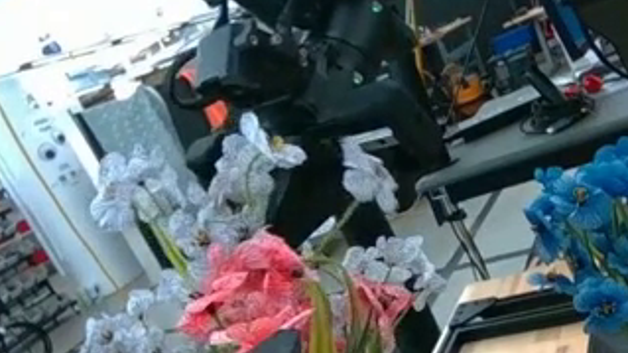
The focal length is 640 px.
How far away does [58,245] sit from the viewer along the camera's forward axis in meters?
5.438

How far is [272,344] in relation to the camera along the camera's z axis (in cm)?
9.8

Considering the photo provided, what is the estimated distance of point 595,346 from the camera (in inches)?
3.74

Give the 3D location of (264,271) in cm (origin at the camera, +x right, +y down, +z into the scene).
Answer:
(-1.8, 3.5, 23.7)

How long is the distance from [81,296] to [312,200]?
5646 millimetres

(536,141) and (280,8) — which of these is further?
(536,141)

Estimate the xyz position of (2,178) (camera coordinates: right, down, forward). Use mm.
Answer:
(-2365, 33, 5205)

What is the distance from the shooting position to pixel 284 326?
0.751 feet

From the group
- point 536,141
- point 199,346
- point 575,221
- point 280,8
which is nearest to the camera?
point 199,346

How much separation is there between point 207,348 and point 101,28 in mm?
5671

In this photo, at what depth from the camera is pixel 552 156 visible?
1.029 metres

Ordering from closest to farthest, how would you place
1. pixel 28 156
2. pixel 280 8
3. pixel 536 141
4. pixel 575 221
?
pixel 575 221, pixel 280 8, pixel 536 141, pixel 28 156

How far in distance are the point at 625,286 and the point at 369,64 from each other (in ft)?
0.701

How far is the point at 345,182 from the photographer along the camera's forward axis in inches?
14.43

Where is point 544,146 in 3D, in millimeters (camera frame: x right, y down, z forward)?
(385, -50, 1040)

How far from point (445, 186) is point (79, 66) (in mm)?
4878

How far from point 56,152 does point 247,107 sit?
542.1cm

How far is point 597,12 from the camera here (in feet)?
1.924

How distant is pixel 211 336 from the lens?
0.228 m

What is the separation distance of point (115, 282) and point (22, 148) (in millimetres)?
1304

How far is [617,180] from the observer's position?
33.2cm

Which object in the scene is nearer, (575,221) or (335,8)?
(575,221)

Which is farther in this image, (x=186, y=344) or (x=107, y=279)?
(x=107, y=279)
